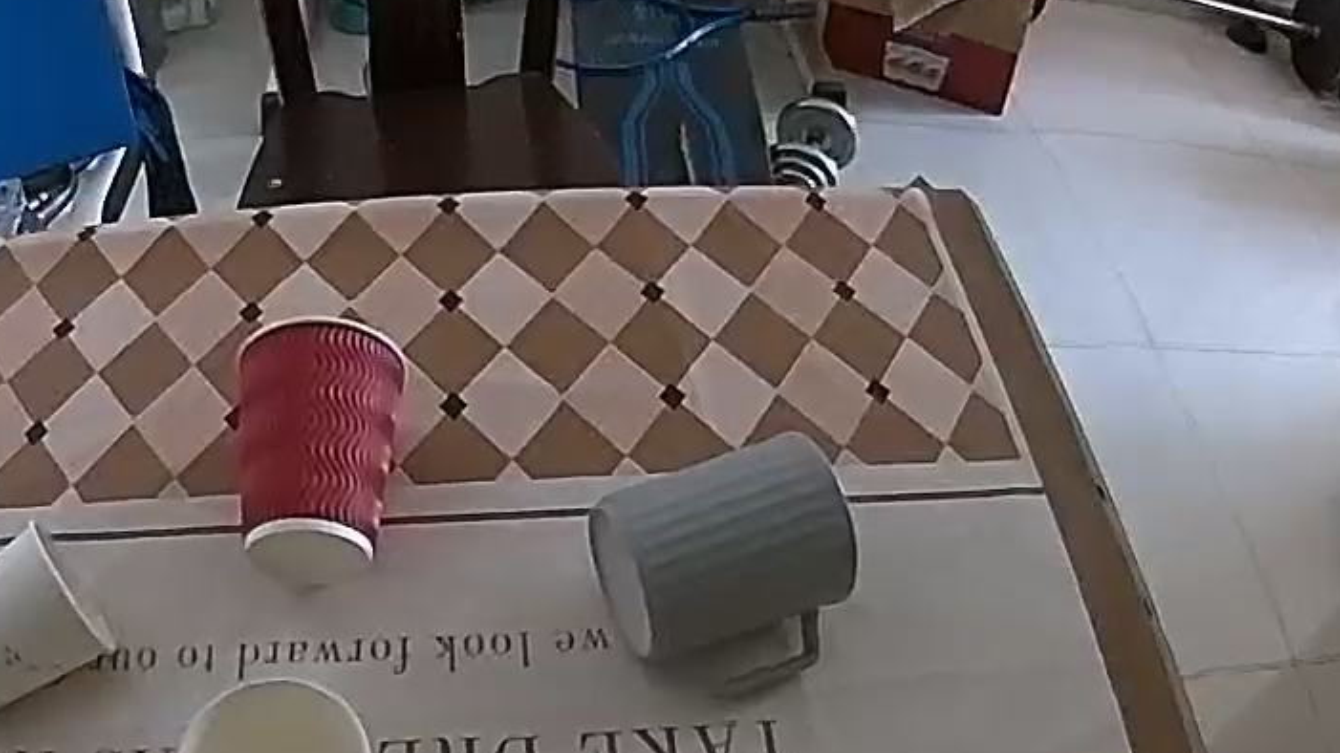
**Question:** Nudging the red ribbed cup so it sits further from the image's vertical centre line means moving it which way, left or right?
**Answer:** left

**Question:** In this photo, which way should my eyes move to go from the grey ribbed mug to the red ribbed cup, right or left?
**Answer:** left

